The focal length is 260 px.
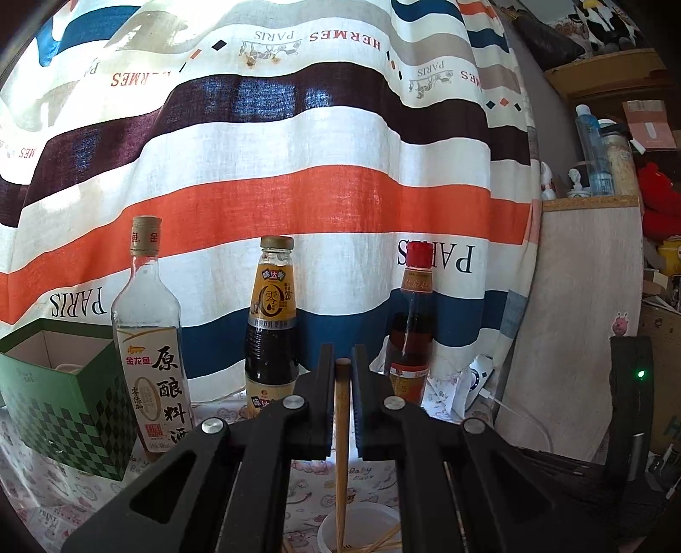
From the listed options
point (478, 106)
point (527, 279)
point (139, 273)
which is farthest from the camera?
point (527, 279)

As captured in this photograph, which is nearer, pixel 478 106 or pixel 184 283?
pixel 184 283

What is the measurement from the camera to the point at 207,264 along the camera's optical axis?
241 millimetres

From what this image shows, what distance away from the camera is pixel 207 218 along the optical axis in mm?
231

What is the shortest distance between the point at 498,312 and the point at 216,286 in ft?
1.296

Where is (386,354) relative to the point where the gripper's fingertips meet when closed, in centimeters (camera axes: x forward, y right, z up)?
(21.1, 6.5, -6.1)

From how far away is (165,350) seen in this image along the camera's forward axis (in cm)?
18.9

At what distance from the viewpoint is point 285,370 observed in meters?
0.253

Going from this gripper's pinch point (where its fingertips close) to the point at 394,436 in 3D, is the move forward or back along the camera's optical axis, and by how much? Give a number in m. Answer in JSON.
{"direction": "back", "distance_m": 0.063}

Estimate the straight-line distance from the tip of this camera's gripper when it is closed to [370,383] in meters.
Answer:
0.041

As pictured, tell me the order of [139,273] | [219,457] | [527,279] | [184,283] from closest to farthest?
[219,457] < [139,273] < [184,283] < [527,279]

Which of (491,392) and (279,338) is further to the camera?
(491,392)

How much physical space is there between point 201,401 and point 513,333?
17.45 inches

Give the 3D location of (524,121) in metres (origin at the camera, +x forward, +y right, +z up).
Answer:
(0.278, 0.298, 0.262)

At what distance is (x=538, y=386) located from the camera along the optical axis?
281 millimetres

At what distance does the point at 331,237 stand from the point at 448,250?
6.30 inches

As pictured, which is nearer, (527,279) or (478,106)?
(478,106)

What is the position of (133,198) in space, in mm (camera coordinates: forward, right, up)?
(199, -215, 90)

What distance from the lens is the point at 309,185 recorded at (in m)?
0.237

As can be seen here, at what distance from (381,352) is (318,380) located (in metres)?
0.243

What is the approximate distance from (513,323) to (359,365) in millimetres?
332

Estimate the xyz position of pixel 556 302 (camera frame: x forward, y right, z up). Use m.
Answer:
(0.270, 0.302, -0.025)

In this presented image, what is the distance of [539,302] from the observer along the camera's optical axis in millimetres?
298

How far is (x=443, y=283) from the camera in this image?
0.319 m

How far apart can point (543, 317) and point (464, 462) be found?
35.0 centimetres

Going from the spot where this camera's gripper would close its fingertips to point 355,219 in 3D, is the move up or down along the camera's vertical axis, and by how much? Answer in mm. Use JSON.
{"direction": "up", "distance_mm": 95}

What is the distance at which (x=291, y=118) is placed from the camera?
23.3cm
